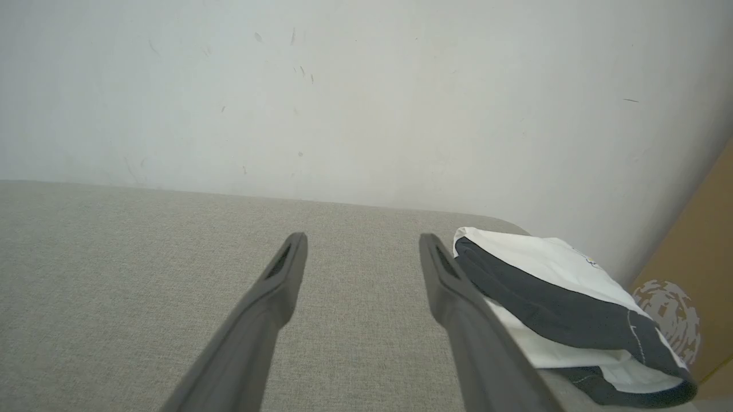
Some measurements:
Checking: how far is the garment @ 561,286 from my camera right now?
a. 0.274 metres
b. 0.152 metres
a.
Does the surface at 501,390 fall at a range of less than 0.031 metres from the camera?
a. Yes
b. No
b.
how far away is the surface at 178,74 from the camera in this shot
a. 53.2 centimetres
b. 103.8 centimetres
a.
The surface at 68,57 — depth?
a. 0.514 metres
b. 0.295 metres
a.
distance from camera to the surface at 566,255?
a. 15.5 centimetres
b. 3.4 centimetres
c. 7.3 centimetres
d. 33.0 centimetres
d.
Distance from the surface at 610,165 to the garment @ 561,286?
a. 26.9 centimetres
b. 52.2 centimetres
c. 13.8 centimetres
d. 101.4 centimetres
b.
